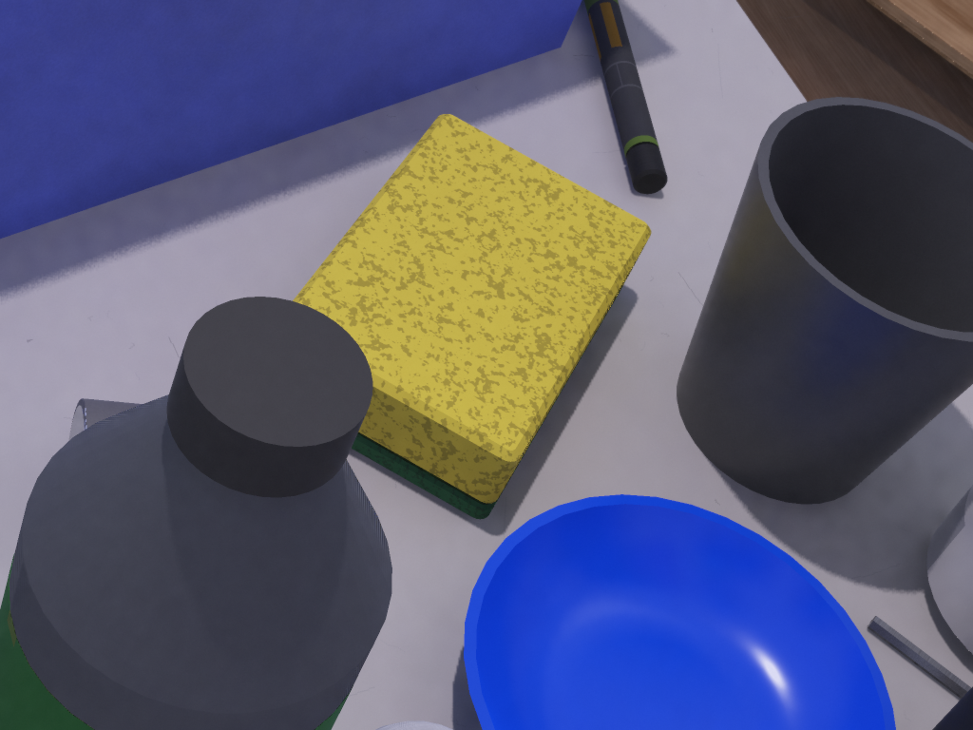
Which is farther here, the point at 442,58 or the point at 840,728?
the point at 442,58

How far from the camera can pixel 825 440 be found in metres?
0.518

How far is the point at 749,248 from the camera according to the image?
0.500m

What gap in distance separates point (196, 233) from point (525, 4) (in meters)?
0.140

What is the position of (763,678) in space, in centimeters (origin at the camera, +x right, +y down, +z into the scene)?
(7.0, 8.0, 49.6)

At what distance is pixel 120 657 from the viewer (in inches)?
12.29

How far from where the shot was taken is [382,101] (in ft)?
1.958

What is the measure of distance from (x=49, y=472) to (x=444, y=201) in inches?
8.89

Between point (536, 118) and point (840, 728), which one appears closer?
point (840, 728)

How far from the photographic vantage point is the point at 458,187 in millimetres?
545

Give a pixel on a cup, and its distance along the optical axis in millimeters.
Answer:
[808,341], 493 millimeters

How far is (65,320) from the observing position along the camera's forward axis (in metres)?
0.505

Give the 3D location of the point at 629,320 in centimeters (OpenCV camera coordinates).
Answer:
(4.2, -1.3, 57.3)

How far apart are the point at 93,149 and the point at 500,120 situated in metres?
0.148

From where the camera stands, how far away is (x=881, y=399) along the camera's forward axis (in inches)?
19.68

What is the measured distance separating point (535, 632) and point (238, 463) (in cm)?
19.8

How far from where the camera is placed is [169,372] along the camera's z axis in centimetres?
50.5

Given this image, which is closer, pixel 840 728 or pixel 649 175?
pixel 840 728
